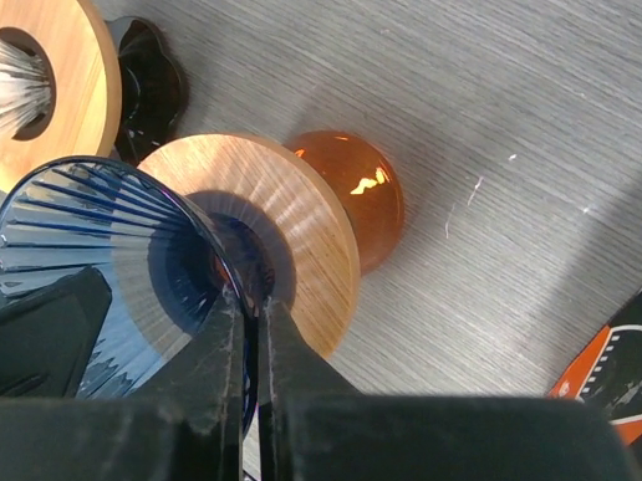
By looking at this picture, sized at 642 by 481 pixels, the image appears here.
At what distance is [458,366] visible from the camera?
1.070 feet

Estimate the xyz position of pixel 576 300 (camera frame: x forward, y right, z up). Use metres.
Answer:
(0.295, 0.133, -0.031)

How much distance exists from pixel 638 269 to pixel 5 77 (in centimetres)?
31.6

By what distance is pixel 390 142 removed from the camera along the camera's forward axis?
30.4 centimetres

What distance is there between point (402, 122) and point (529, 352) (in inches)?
5.73

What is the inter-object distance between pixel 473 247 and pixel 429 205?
0.033 m

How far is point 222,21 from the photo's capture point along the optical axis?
0.317m

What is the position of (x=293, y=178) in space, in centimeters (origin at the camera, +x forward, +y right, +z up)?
(17.6, -0.9, 2.0)

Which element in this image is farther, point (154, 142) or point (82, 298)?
point (154, 142)

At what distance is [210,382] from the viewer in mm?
83

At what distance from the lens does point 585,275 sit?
0.291m

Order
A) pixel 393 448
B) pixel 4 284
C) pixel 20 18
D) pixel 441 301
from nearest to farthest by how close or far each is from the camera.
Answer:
pixel 393 448
pixel 4 284
pixel 20 18
pixel 441 301

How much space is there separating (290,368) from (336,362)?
0.882ft

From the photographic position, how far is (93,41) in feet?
0.787

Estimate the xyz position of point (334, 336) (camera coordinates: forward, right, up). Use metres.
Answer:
(0.186, 0.004, -0.033)

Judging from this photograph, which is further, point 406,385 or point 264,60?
point 406,385

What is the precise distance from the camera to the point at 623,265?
28.4cm

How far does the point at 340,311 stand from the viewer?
18.2 centimetres

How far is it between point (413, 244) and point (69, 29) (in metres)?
0.212

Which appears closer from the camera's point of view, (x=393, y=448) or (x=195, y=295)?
(x=393, y=448)

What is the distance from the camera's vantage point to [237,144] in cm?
17.9

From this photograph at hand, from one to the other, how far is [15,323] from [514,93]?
247mm

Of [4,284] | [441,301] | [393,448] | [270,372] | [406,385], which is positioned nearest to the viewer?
[393,448]
